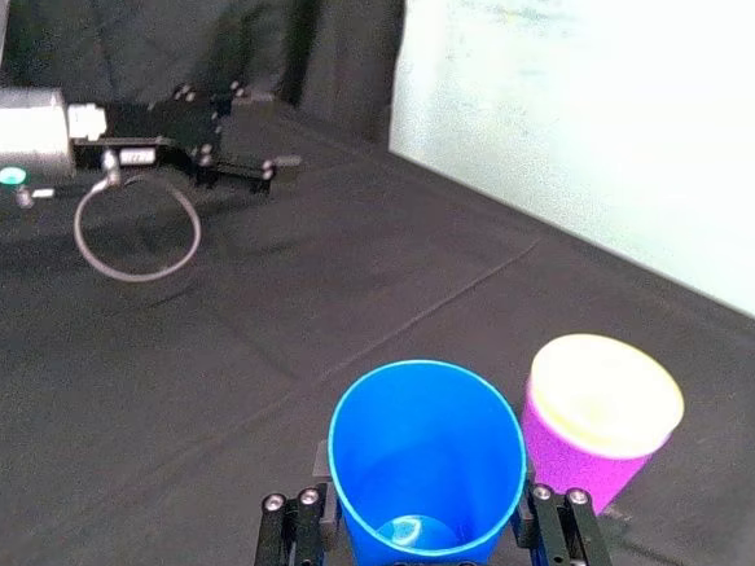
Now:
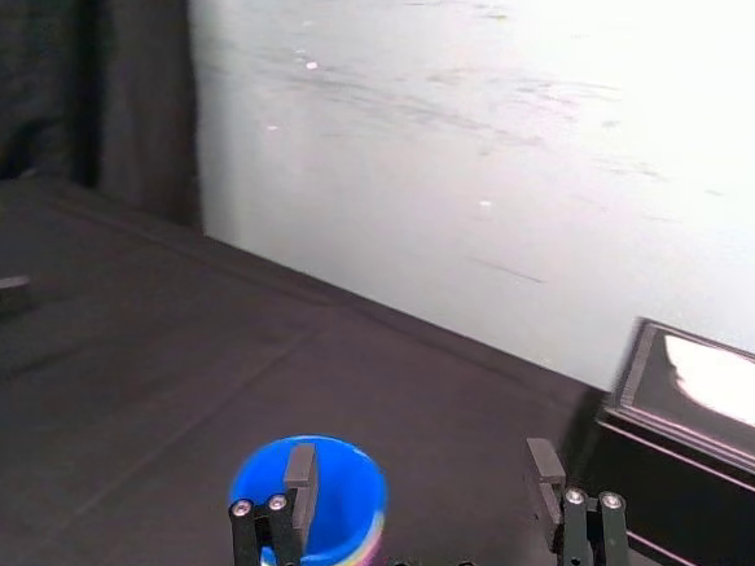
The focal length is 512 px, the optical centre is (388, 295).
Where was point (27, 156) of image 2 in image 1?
[248, 73]
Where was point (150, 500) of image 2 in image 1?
hidden
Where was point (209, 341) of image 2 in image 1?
[423, 250]
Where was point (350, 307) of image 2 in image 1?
[555, 239]
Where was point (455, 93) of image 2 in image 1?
[690, 28]
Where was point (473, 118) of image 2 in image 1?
[706, 57]
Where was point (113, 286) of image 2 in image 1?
[331, 192]
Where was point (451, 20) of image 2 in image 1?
out of view
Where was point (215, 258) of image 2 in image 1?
[419, 179]
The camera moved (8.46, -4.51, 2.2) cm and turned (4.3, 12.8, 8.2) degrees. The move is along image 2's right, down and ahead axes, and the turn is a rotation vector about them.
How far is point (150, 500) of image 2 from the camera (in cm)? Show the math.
Same point in image 1: hidden, so can't triangulate
Estimated depth ≈ 32.3 cm
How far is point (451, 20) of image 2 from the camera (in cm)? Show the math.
Same point in image 1: out of view, so can't triangulate
Estimated depth ≈ 64.1 cm
